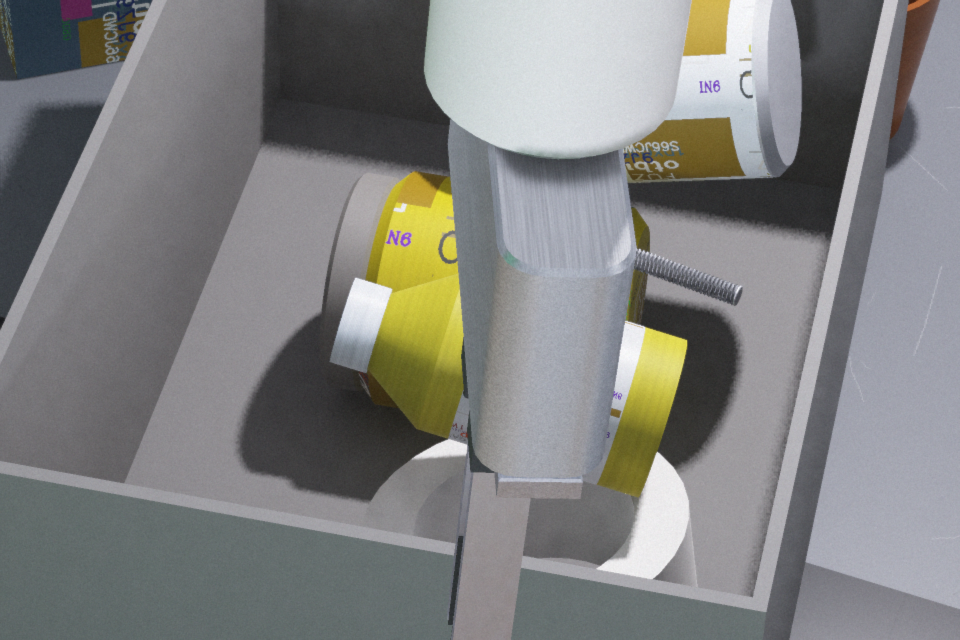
Query: closer one? the bolt @ [687, 277] / the surface at [925, 180]
Result: The bolt @ [687, 277]
Query: Could you work out the distance between the surface at [543, 237] and the bolt @ [687, 277]?
Result: 0.55 meters
Query: Find which of the surface at [356, 537] and the surface at [394, 432] lies farther from the camera.
Result: The surface at [394, 432]
Query: Need depth of the surface at [676, 424] from the camera.
Result: 1.30 meters
Query: Can you tell how far the surface at [543, 237] is from the camera?
Result: 0.68 meters
Query: Which is nearer to the camera, would you say: the surface at [774, 32] or the surface at [525, 417]?
Result: The surface at [525, 417]
Query: Tell me how far it is between the surface at [394, 432] and the surface at [356, 537].
Result: 0.26 meters
